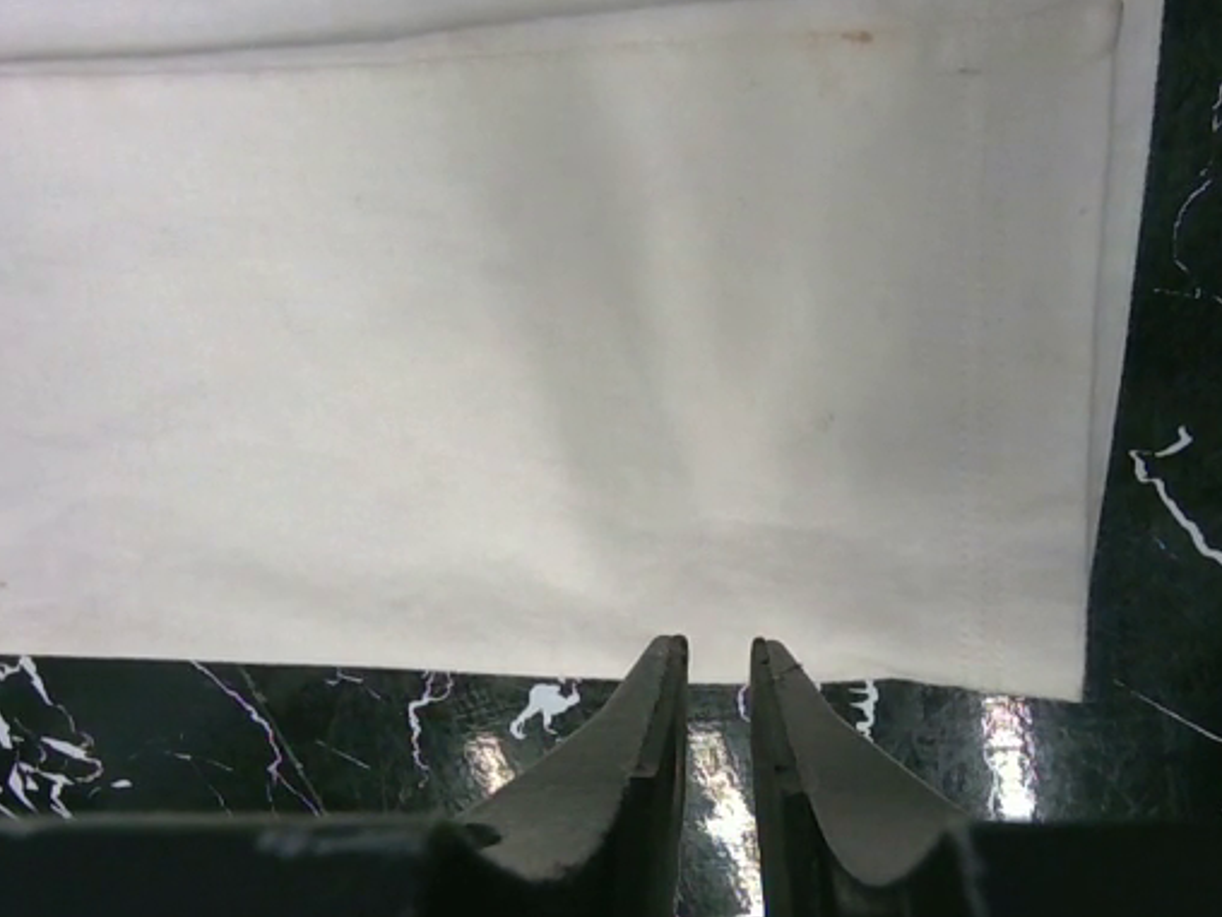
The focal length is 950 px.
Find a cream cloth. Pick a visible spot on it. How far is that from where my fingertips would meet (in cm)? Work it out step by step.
Where the fingertips would meet: at (715, 663), depth ≈ 14.9 cm
Cream cloth: at (528, 347), depth ≈ 17.4 cm
Forward = object depth − fingertip depth = 17.4 − 14.9 = 2.5 cm
Right of the fingertips ≈ -3.5 cm
Down from the fingertips ≈ -5.5 cm
Total distance = √(forward² + right² + down²) = √(2.5² + (-3.5)² + (-5.5)²) = 7.0 cm
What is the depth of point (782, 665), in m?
0.132
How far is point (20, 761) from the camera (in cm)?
26.0
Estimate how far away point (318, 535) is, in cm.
20.3
